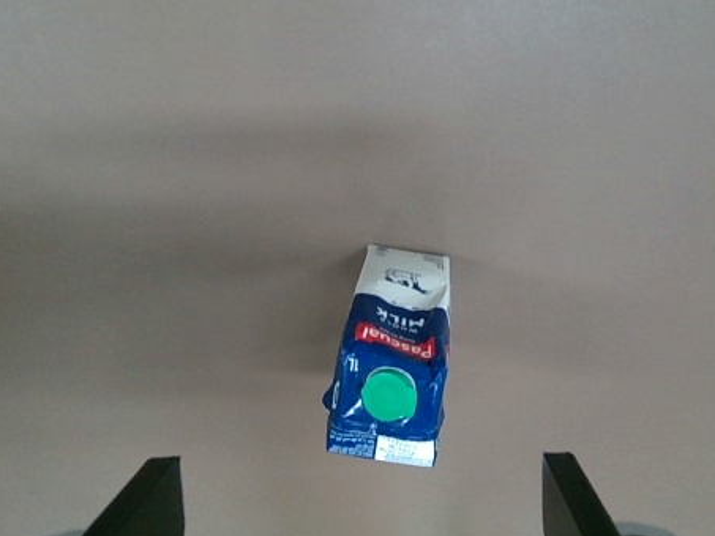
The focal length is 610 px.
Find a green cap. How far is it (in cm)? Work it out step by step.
Pixel: (390, 390)
Opposite edges: (362, 394), (415, 394)
Apparent span = 415 − 362 = 53 px
Real span ≈ 3.3 cm
Depth = focal length × real span ÷ apparent span = 610 × 3.3 ÷ 53 = 38.0 cm
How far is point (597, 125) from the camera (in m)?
0.527
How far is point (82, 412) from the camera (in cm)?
61.8
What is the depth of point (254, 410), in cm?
61.5
